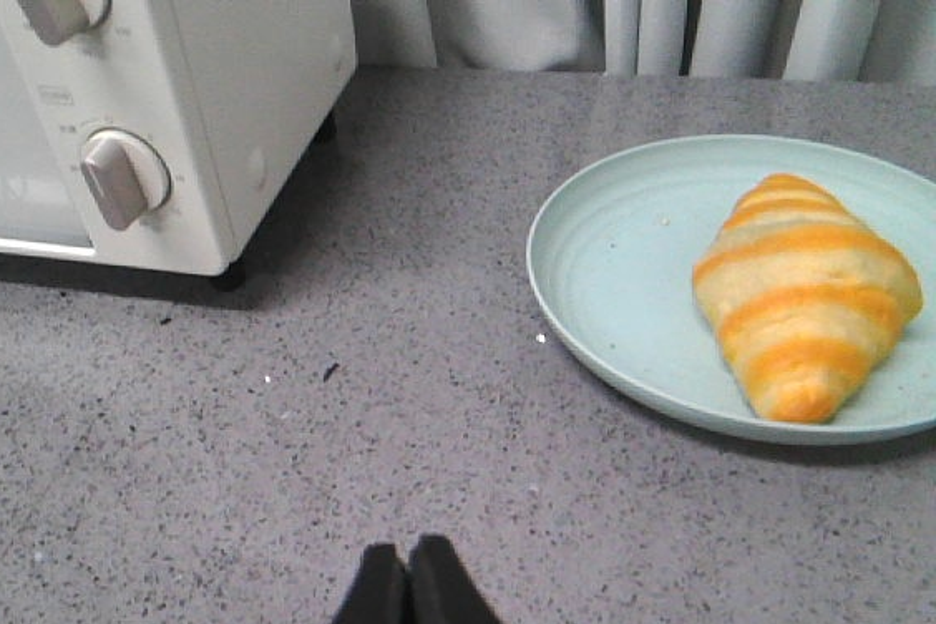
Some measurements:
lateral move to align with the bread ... 14.7 cm right.
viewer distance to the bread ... 30.5 cm.
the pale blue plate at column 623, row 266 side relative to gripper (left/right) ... Right.
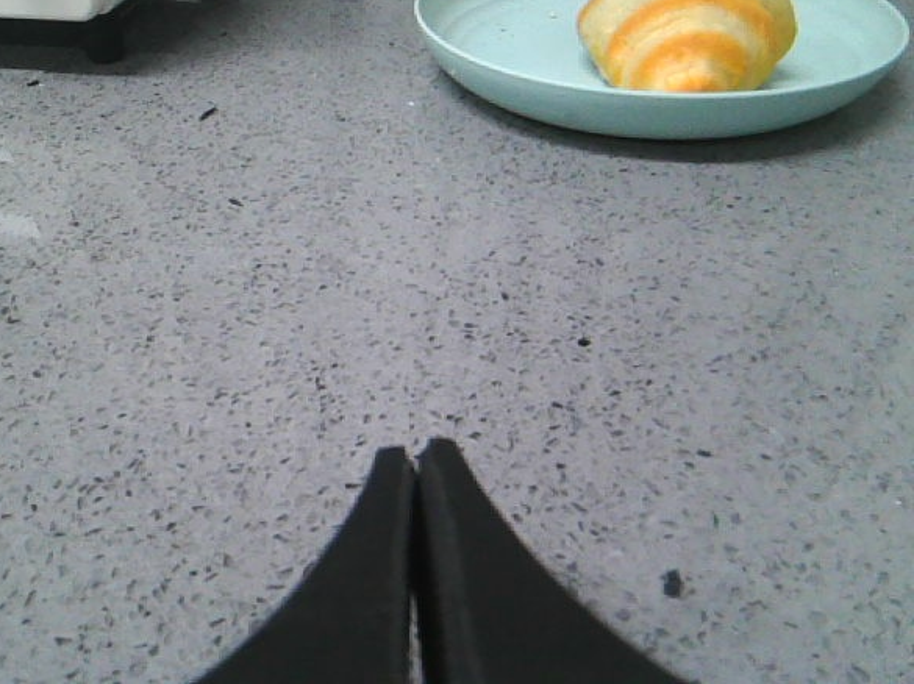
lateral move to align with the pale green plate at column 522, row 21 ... 5.6 cm right.
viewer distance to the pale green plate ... 38.8 cm.
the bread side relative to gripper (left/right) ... Right.
